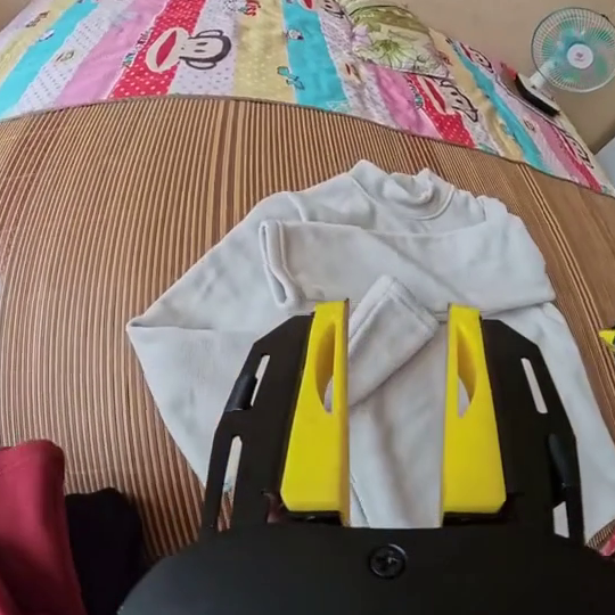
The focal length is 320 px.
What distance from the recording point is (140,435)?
0.306m

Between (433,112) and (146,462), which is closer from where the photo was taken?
(146,462)

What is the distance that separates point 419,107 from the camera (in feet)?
2.164

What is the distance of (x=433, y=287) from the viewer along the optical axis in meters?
0.435

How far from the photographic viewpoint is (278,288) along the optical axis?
358 millimetres

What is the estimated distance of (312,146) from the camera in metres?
0.503

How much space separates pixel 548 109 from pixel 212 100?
1246 millimetres

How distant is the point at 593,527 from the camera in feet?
0.934

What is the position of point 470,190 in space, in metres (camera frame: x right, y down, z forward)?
(0.315, -0.240, 0.559)

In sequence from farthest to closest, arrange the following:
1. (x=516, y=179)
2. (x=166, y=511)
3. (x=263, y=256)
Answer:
1. (x=516, y=179)
2. (x=263, y=256)
3. (x=166, y=511)

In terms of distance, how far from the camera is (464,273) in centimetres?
45.5

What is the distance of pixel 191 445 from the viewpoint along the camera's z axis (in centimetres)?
28.2

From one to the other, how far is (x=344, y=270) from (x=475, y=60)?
3.965 feet

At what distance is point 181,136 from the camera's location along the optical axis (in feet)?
1.509

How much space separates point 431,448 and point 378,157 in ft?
1.567

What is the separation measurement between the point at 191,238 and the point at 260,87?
0.366 meters

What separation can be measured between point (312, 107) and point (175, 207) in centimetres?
33.2

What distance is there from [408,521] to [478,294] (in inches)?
13.30

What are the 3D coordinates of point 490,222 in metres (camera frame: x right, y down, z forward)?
(0.320, -0.157, 0.498)

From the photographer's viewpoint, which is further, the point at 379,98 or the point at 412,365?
the point at 379,98

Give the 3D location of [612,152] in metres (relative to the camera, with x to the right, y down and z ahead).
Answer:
(2.064, -1.176, 1.408)

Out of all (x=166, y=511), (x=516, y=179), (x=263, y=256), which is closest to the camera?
(x=166, y=511)
